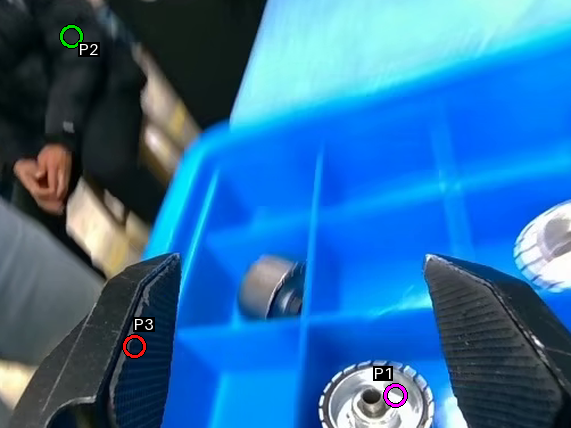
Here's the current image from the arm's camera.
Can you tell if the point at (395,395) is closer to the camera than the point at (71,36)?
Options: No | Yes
Yes

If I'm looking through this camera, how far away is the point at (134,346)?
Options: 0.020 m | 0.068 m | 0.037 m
0.068 m

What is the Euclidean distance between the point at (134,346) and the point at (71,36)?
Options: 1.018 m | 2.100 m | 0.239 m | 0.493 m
1.018 m

